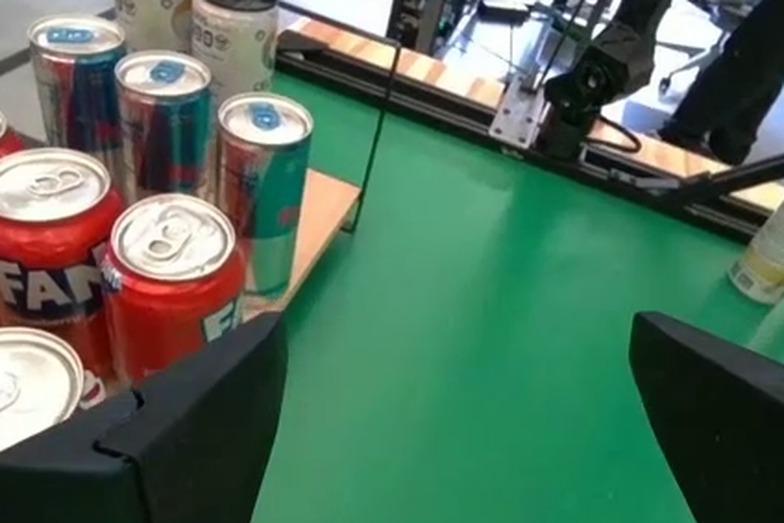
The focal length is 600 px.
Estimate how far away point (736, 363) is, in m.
0.082
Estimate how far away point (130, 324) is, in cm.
26.6
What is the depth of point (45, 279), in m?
0.268
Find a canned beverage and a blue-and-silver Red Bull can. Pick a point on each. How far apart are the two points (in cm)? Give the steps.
Canned beverage: pixel (174, 259), depth: about 26.4 cm
Blue-and-silver Red Bull can: pixel (265, 124), depth: about 33.8 cm
Gap across the image: about 7.7 cm
Depth gap = 33.8 - 26.4 = 7.4 cm
Total distance = sqrt(gap across the image^2 + depth gap^2) = sqrt(7.7^2 + 7.4^2) = 10.7 cm
